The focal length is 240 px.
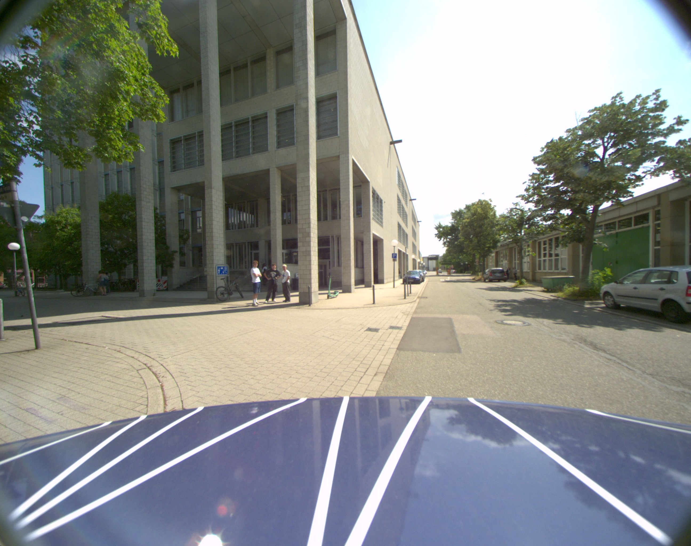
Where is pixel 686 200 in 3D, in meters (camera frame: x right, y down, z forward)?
(14.20, -3.16, 10.16)

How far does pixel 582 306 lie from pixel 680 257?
16.7 ft

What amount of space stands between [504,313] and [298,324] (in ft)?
24.1

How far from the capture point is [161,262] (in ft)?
66.8

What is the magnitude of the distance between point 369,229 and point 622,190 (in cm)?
1419

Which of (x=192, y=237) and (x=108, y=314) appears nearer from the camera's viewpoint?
(x=108, y=314)

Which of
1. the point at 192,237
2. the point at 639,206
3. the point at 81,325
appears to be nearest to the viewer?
the point at 81,325

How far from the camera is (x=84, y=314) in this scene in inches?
363

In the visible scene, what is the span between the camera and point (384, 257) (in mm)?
26176

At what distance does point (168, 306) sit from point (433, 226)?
6159cm

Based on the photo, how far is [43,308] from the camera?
11.2 metres

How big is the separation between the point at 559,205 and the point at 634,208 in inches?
151

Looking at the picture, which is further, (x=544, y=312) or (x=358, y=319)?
(x=544, y=312)

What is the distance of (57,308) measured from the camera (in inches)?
438

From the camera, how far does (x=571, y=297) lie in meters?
11.3

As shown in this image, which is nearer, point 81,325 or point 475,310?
point 81,325

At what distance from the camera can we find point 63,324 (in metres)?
7.29

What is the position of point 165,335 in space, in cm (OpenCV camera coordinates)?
(-449, 147, 599)

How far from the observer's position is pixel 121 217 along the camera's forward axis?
19.5 meters

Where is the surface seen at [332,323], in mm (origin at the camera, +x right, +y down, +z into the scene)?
(-468, 1516, 7768)

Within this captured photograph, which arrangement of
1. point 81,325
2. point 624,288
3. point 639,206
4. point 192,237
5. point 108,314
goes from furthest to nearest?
point 192,237 → point 639,206 → point 108,314 → point 624,288 → point 81,325

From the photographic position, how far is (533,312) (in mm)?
8975

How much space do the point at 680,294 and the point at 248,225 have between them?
89.8 ft
